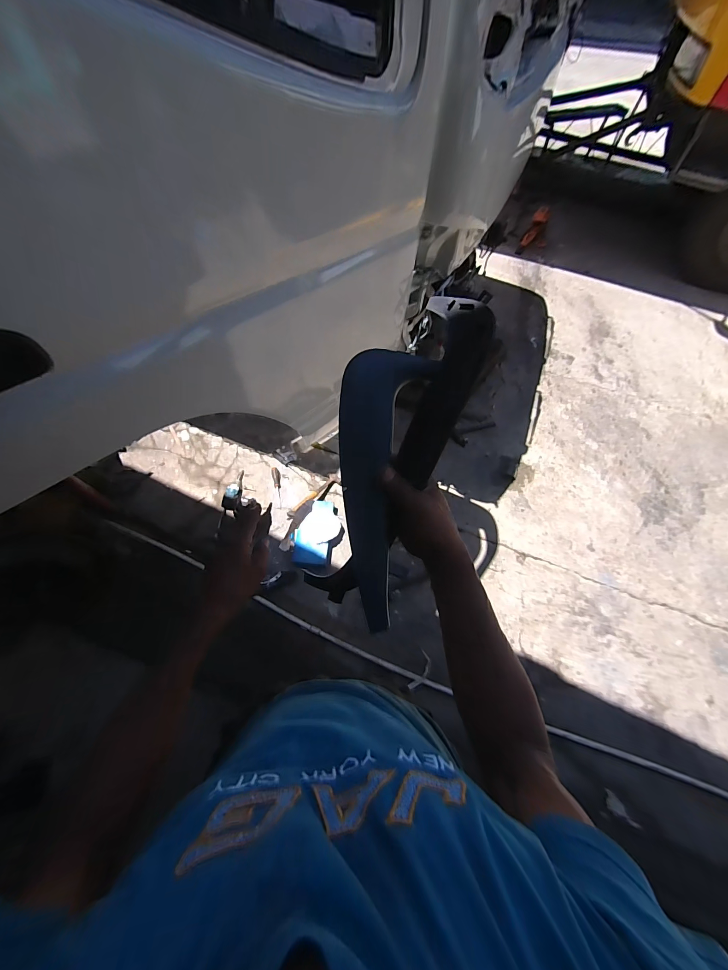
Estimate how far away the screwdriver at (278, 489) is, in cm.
166.3
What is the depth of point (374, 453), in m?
0.353
